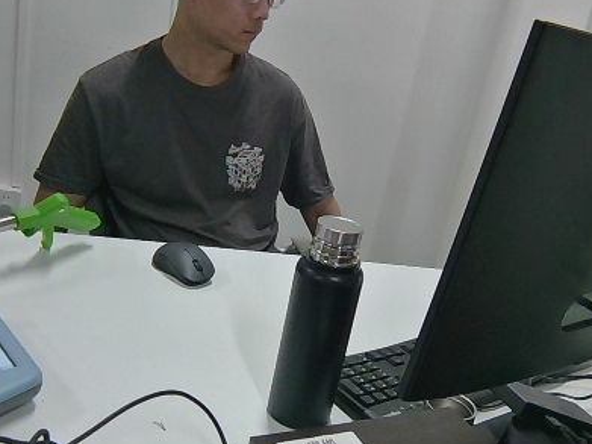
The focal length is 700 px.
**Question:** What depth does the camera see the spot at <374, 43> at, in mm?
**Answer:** It's roughly 2375 mm from the lens.

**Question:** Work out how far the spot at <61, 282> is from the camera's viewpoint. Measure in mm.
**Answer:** Close to 952 mm.

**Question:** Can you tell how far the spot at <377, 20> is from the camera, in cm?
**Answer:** Roughly 235.1 cm from the viewpoint.

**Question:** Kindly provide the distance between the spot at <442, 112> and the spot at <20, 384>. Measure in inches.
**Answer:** 68.9 in or so.

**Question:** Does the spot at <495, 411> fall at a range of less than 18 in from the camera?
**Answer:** no

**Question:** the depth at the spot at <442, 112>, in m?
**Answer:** Depth: 2.189 m.

